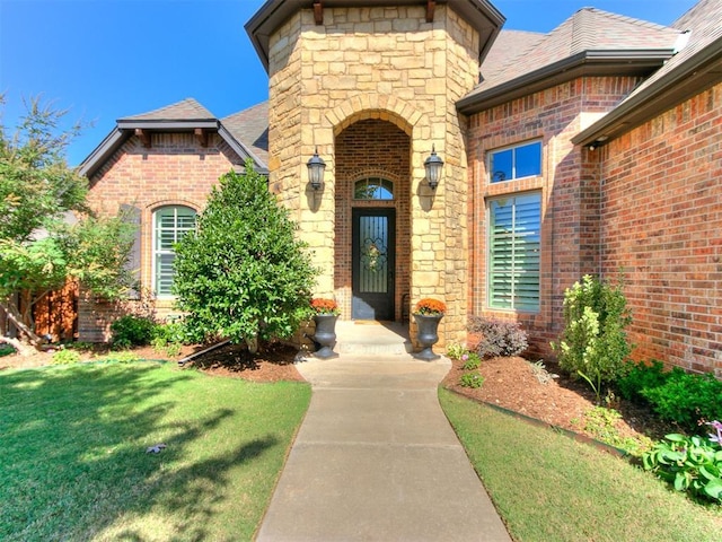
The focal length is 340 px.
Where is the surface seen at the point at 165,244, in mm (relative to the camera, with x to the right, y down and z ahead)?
(-4602, -623, 7938)

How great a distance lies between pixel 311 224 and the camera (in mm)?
6070

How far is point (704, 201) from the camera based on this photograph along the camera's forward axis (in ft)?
11.7

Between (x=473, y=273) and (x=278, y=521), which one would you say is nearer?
(x=278, y=521)

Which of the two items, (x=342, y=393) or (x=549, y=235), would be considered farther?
(x=549, y=235)

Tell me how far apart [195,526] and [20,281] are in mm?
6756

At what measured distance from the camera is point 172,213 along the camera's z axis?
7934mm

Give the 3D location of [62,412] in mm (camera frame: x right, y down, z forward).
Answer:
(-3325, 1578, 3762)

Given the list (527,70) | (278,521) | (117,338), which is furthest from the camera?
(117,338)

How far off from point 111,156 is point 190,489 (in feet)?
27.4

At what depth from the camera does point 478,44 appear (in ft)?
22.4

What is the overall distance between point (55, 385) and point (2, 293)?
2.58 metres

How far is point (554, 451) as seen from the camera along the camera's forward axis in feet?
9.59

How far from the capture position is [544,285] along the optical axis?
557cm

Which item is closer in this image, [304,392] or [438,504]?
[438,504]

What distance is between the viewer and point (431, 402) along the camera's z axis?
3.98 m

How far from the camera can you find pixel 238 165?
25.2 feet

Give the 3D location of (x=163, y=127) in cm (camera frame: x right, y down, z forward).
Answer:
(-440, -320, 751)

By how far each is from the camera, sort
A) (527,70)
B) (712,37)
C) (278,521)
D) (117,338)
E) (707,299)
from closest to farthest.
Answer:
(278,521), (707,299), (712,37), (527,70), (117,338)

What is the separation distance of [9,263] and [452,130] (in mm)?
7940

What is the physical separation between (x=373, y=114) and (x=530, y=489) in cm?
593

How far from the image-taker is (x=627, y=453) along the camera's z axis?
288 centimetres

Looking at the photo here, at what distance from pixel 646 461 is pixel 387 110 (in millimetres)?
5793
